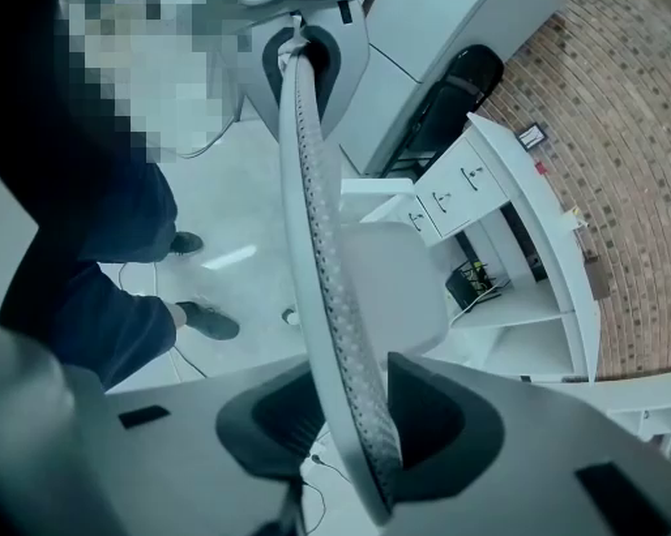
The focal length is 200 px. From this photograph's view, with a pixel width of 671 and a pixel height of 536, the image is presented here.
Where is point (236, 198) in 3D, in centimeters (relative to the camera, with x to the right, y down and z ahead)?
(-50.6, -34.4, 92.8)

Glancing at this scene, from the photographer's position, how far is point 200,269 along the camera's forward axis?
0.797 m

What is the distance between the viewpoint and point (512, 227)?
872mm

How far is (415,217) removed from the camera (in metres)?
0.960

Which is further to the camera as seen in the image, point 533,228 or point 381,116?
point 381,116

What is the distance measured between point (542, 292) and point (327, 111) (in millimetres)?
1219

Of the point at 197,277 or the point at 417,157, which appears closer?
the point at 197,277

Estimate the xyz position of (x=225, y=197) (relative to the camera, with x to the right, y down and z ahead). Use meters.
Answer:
(-0.566, -0.349, 0.913)

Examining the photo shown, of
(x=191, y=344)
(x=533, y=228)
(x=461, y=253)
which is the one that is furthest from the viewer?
(x=461, y=253)

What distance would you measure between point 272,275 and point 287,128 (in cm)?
83.6

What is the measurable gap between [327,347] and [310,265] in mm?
33

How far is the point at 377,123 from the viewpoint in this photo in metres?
0.842

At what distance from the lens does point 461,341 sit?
0.996m

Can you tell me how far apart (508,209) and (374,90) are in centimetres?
100.2

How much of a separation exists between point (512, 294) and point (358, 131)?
1339 mm

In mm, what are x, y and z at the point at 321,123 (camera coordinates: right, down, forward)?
(-13, -108, 127)

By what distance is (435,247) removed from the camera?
1.211m

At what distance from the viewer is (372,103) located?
806mm

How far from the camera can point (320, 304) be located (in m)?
0.075

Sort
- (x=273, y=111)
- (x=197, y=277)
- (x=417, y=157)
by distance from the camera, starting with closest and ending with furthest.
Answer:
1. (x=273, y=111)
2. (x=197, y=277)
3. (x=417, y=157)

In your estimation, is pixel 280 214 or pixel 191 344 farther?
pixel 280 214

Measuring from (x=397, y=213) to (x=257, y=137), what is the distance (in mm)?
988

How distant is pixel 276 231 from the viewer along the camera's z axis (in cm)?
93.3
